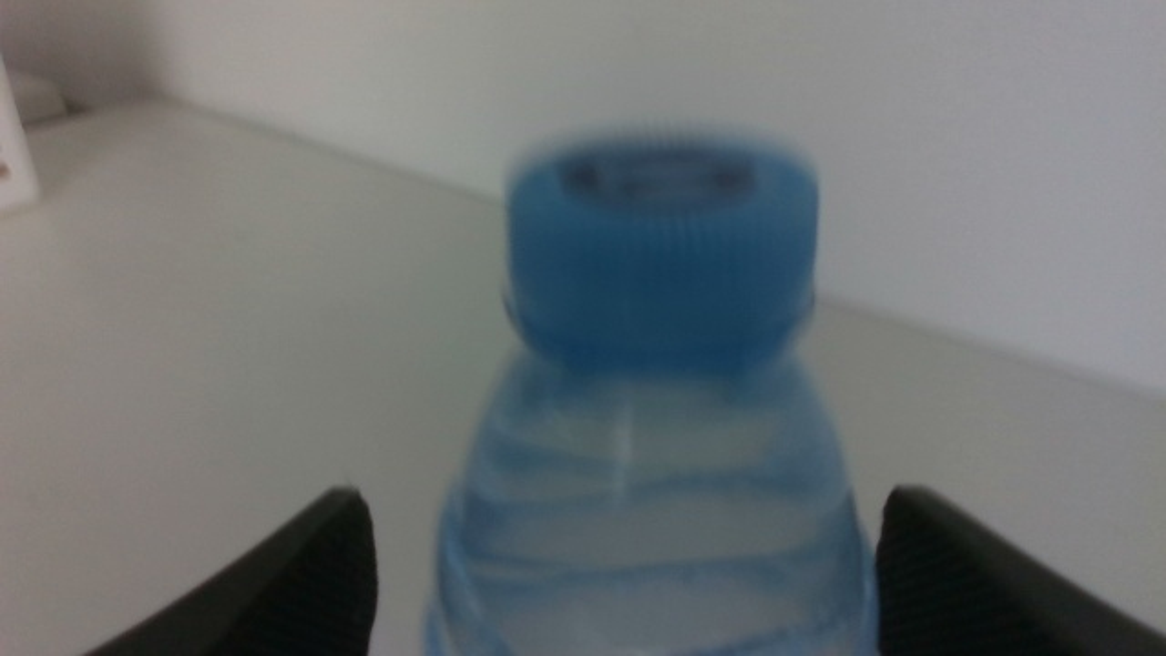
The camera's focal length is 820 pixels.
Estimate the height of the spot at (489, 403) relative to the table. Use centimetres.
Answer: Its height is 0.0 cm.
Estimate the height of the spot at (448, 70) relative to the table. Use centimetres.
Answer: It's 8.0 cm up.
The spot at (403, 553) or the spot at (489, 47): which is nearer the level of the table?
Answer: It's the spot at (403, 553).
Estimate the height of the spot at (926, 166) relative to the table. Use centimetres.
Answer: It's 7.5 cm up.
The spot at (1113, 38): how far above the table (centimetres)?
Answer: It's 12.8 cm up.
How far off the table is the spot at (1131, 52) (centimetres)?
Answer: Its height is 12.5 cm.
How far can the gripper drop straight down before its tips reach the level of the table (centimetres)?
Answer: The drop is 10.1 cm.
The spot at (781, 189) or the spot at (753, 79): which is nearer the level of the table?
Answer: The spot at (781, 189) is lower.
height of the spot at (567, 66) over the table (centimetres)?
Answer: Its height is 9.3 cm.
